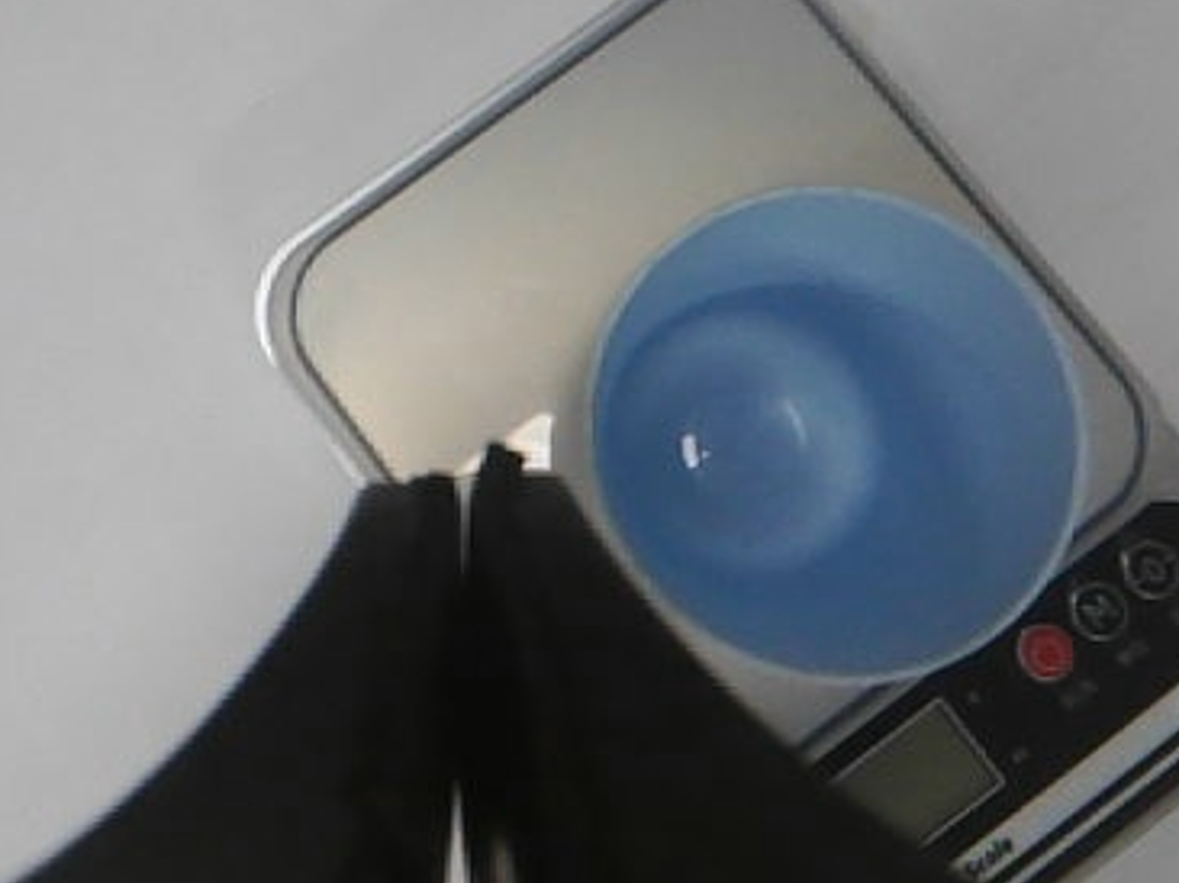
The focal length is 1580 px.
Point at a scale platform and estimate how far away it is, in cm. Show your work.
Position in the image: (436, 314)
Edges: (481, 106), (1105, 849)
Size in the image = √((1105 − 481)² + (849 − 106)²) = 970 px
Actual size ≈ 19.7 cm
Distance from the camera = focal length × actual size / size in the image = 1580 × 19.7 / 970 = 32.1 cm
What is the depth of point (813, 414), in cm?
31.2
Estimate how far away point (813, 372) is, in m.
0.310
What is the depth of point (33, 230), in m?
0.369
